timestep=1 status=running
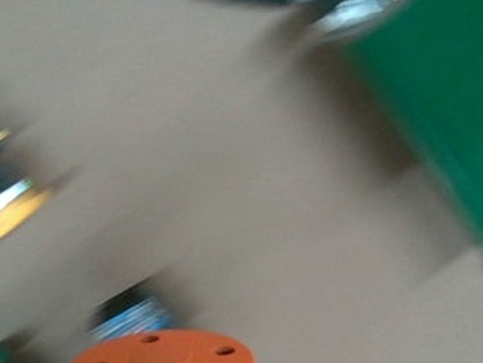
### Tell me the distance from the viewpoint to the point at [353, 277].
353 mm

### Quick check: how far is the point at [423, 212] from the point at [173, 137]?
161 mm

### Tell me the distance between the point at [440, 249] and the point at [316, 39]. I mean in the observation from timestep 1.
156 mm

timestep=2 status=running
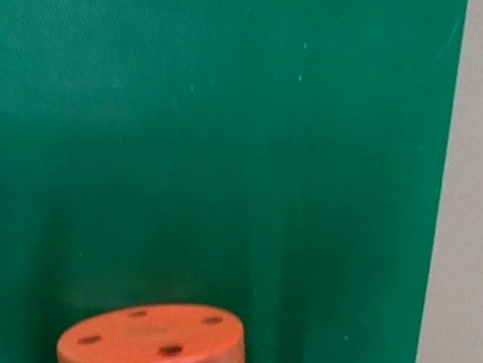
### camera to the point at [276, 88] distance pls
154 mm

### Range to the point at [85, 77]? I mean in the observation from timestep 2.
141 mm

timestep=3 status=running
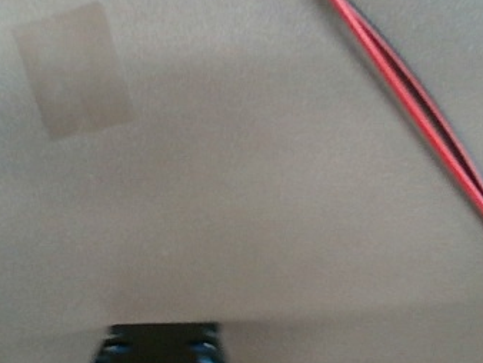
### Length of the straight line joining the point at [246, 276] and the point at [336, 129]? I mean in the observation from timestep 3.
46 mm

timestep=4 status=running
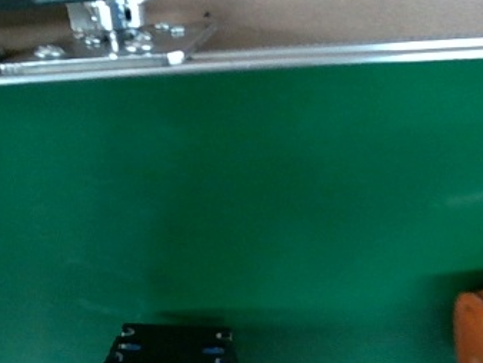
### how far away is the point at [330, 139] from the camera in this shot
138 mm

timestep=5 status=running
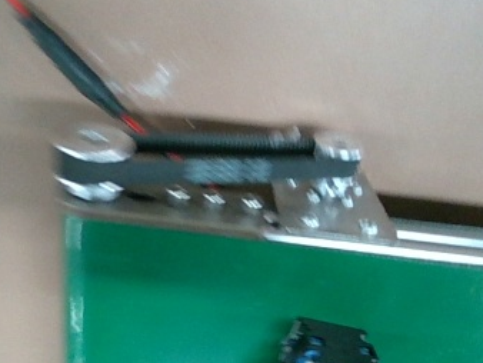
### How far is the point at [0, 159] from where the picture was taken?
267 mm

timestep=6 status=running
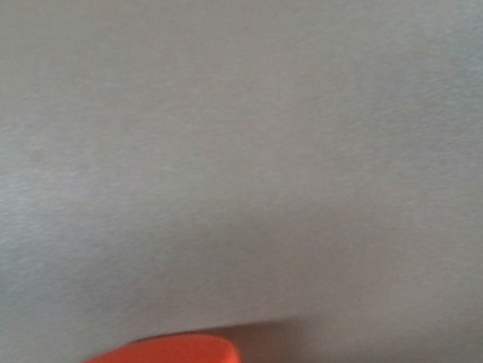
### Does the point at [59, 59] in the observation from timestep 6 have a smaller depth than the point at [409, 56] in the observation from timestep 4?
no

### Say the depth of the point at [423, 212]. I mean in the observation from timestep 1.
349 mm

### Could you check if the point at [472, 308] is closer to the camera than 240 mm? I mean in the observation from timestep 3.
yes

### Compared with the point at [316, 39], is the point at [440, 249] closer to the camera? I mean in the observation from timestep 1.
no

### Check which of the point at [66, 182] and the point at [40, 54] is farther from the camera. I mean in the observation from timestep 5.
the point at [40, 54]

